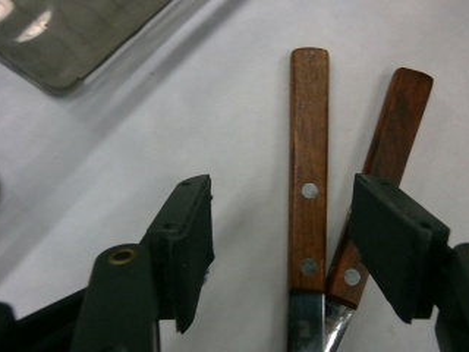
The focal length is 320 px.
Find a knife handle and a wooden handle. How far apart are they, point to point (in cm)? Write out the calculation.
Knife handle: at (309, 57), depth ≈ 13.1 cm
Wooden handle: at (408, 93), depth ≈ 12.8 cm
Offset in the image plane ≈ 4.2 cm
Depth offset = 13.1 − 12.8 = 0.3 cm
Total distance = √(offset in the image plane² + depth offset²) = √(4.2² + 0.3²) = 4.2 cm
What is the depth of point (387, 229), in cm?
7.7
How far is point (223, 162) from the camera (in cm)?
13.2
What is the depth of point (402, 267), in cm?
7.2
